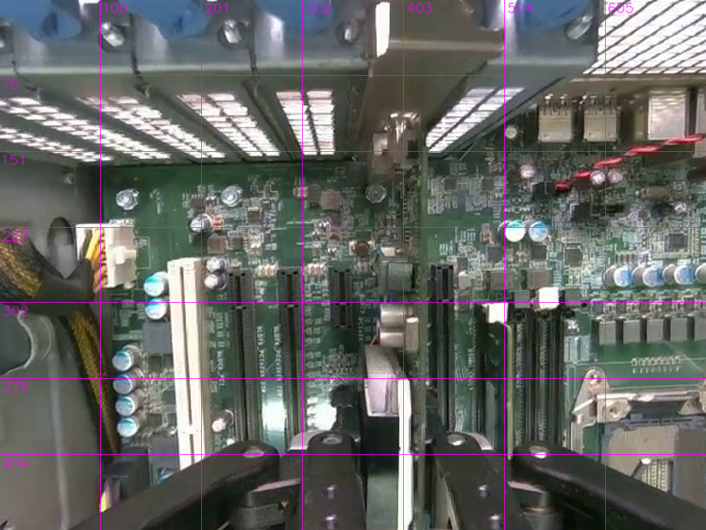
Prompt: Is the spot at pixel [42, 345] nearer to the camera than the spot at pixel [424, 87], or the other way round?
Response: the spot at pixel [424, 87]

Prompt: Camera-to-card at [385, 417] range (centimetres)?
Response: approximately 11.4 cm

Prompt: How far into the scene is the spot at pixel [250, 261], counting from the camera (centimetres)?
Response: approximately 19.1 cm

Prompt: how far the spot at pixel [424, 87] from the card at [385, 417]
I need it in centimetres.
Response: approximately 7.7 cm

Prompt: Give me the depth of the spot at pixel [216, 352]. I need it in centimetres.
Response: approximately 19.2 cm

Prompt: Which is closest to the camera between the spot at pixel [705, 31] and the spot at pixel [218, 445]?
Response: the spot at pixel [705, 31]

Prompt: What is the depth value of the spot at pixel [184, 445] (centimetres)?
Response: approximately 18.3 cm

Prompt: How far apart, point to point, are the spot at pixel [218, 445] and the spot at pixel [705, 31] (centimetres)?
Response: approximately 21.5 cm

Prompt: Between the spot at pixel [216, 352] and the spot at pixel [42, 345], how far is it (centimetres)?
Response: approximately 6.2 cm

